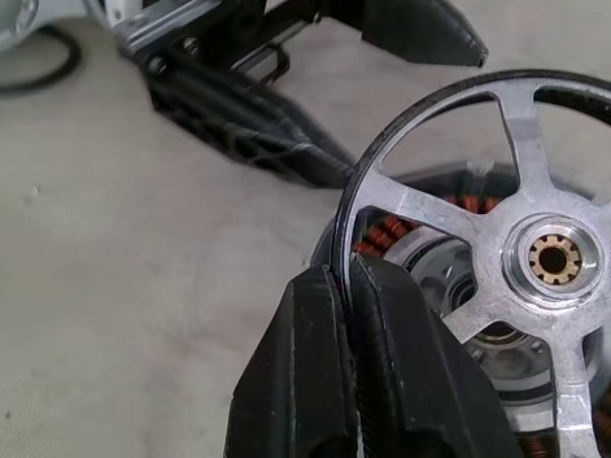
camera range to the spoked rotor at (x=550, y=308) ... 9 cm
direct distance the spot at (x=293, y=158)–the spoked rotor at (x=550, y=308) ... 7 cm
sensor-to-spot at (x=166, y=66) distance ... 15 cm
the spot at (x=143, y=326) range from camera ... 16 cm
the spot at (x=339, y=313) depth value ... 7 cm
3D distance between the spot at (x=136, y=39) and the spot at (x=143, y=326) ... 9 cm
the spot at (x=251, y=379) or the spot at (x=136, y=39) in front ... the spot at (x=251, y=379)
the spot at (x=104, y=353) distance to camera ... 16 cm
